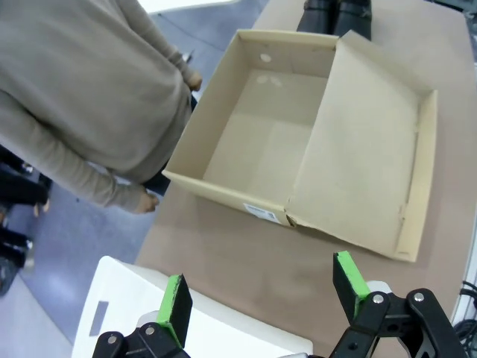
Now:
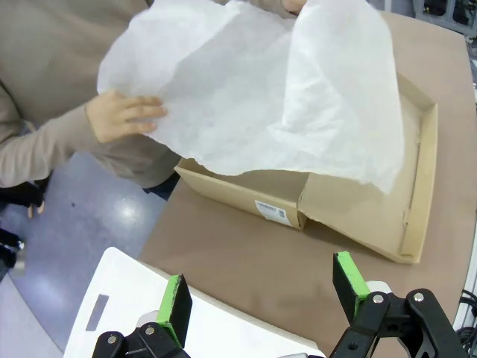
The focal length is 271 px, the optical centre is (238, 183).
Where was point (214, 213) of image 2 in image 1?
[207, 213]
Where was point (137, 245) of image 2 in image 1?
[142, 237]
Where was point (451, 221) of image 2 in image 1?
[450, 215]
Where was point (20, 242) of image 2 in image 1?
[28, 241]
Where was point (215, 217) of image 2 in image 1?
[208, 217]
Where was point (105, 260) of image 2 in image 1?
[101, 269]
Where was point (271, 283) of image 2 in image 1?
[266, 283]
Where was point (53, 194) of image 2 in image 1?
[57, 191]
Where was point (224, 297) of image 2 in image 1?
[220, 297]
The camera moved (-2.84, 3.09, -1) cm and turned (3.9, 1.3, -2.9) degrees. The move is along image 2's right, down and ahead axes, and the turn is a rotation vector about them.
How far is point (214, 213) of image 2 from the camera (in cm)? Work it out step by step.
Match in image 1: (207, 213)
Lens distortion: small
Corrected for the turn = (207, 213) rotated by (-3.9, -1.3, 2.9) degrees = (198, 230)
Shift in y = 230 − 213 = 17 px
Pixels from centre = 230 − 183 = 47 px
Depth = (focal length × move down − pixels from centre × move ahead) / shift = (271 × 3.09 − 47 × (-1)) / 17 = (837.39 − (-47)) / 17 = 884.39 / 17 = 52.0 cm
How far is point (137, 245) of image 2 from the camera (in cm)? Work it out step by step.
Match in image 1: (142, 237)
Lens distortion: too large to triangulate
Depth by eye ≈ 161.3 cm
